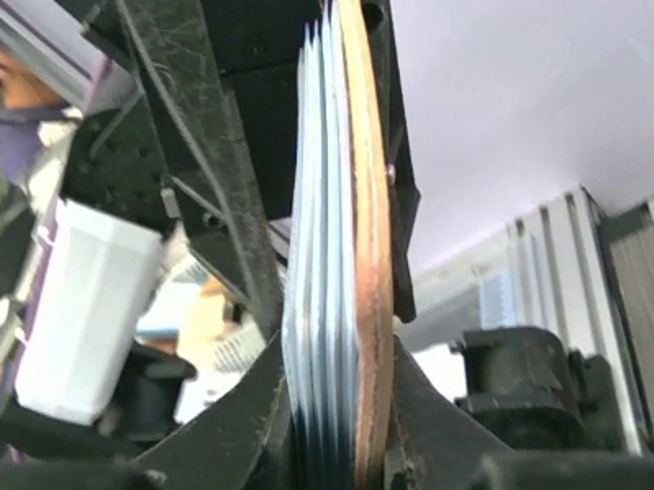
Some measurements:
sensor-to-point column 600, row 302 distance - 23.7 inches
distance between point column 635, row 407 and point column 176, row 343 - 26.3 inches
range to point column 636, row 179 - 27.4 inches
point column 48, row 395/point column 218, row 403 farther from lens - point column 48, row 395
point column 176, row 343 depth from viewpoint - 40.0 inches
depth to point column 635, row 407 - 20.4 inches
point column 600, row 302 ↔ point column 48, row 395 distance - 17.4 inches
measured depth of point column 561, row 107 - 25.8 inches
